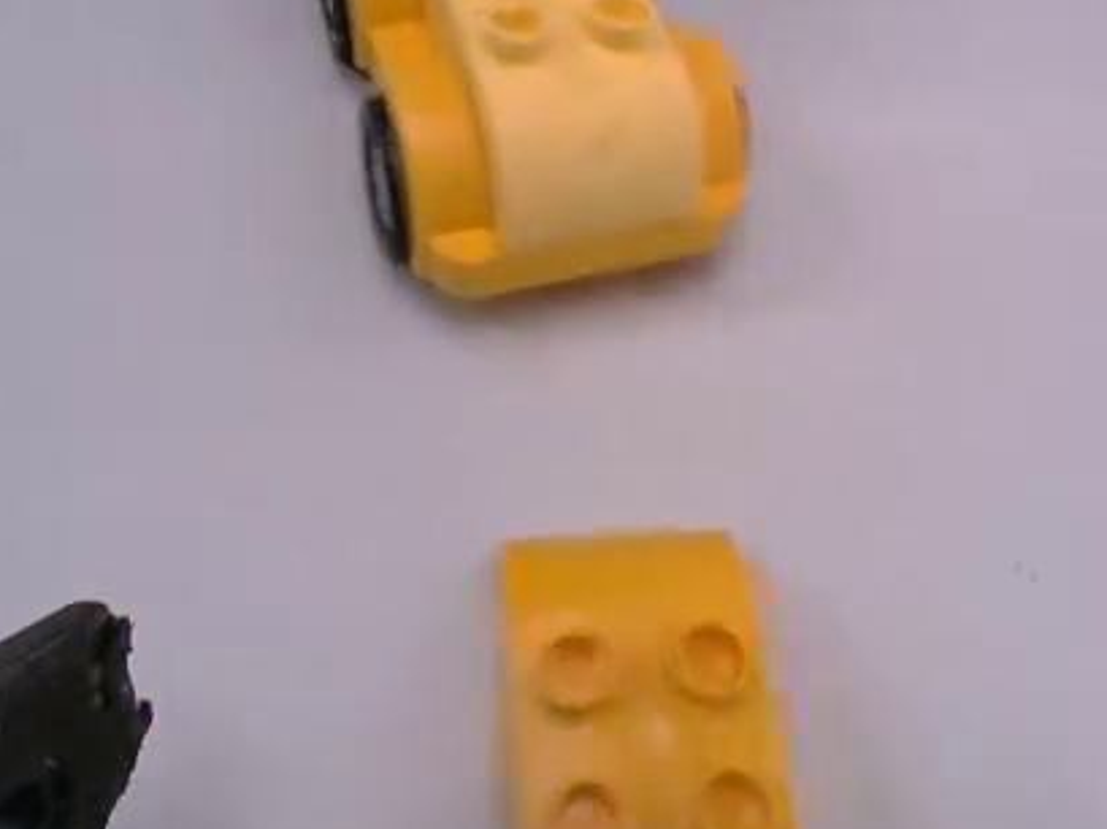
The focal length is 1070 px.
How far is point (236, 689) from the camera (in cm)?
14.1
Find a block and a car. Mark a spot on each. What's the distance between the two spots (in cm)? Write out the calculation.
Block: at (650, 754), depth ≈ 12.2 cm
Car: at (564, 123), depth ≈ 16.1 cm
Offset across the image ≈ 7.9 cm
Depth offset = 16.1 - 12.2 = 3.9 cm
Straight-line distance = √(offset across the image² + depth offset²) = √(7.9² + 3.9²) = 8.8 cm
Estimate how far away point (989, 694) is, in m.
0.16
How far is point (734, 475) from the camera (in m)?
0.17
